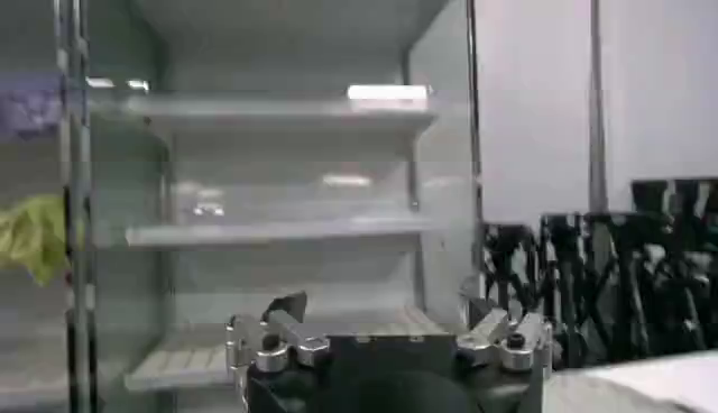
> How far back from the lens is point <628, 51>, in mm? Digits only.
1880
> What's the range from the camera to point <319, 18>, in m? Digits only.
1.178
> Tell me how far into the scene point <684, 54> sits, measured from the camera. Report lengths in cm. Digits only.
196.4
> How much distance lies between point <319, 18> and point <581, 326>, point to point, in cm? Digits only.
144.1
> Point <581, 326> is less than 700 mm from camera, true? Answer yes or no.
No.
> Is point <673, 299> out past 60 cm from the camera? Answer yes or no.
Yes.
